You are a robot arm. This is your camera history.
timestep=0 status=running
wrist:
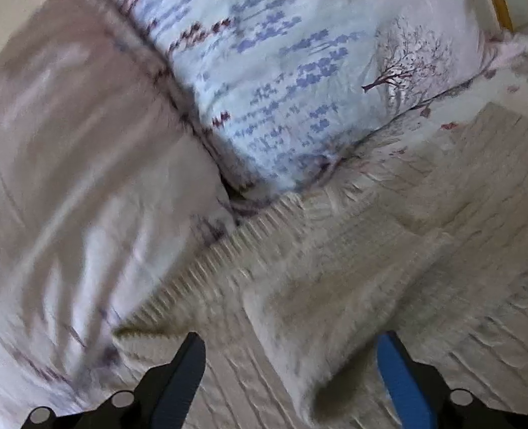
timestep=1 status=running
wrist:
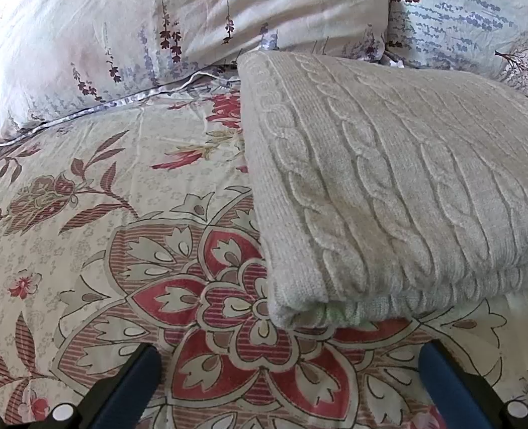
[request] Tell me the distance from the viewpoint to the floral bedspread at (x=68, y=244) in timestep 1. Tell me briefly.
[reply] About 16.0 cm.
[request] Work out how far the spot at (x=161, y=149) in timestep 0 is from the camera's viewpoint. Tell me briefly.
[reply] It's about 24.9 cm away.
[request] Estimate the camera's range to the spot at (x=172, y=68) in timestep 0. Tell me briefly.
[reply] It's about 25.8 cm away.
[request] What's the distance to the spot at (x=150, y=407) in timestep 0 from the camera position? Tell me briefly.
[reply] The depth is 6.6 cm.
